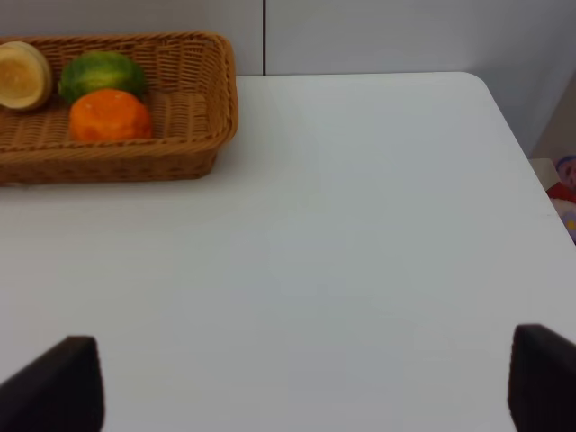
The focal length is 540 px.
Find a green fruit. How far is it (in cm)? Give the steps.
Position in the image: (102, 74)
Endpoints: (59, 79), (143, 71)
Apparent span = √((143 - 59)² + (79 - 71)²) = 84 px
Real span ≈ 8.3 cm
Distance = focal length × real span / apparent span = 540 × 8.3 / 84 = 53.4 cm
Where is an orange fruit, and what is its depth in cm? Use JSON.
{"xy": [109, 116], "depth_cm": 50.1}
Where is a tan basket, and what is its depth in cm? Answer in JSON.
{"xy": [136, 157], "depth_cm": 47.7}
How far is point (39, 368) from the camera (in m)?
0.100
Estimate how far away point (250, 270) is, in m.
0.466
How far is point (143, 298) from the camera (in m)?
0.444
